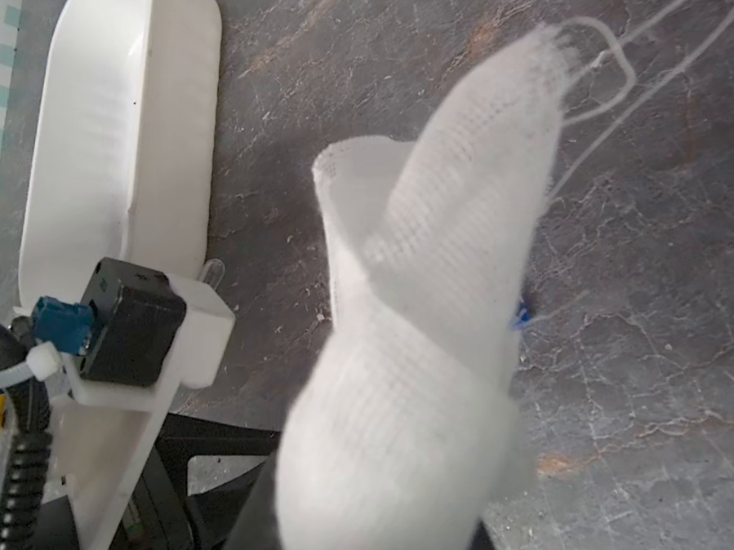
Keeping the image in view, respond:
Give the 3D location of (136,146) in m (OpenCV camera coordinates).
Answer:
(-0.137, -0.072, 0.313)

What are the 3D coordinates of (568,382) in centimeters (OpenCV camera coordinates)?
(7.6, 3.5, 21.8)

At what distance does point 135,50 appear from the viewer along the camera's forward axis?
0.450m

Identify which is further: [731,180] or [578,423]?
[578,423]

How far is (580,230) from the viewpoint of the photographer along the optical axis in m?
0.216

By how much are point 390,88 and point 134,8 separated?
0.271 m

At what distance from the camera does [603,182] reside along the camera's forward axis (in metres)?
0.211

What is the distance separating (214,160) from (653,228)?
282 mm

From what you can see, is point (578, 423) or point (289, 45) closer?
point (578, 423)

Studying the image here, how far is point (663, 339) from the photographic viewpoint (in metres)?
0.198

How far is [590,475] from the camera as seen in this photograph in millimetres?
212

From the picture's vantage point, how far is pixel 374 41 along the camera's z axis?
0.287m

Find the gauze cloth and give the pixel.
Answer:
[427, 257]

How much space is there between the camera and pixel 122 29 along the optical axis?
435mm

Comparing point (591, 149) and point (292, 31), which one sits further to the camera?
point (292, 31)

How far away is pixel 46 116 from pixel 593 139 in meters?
0.412

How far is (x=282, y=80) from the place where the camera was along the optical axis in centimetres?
33.5

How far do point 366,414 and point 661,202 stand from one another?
0.171m
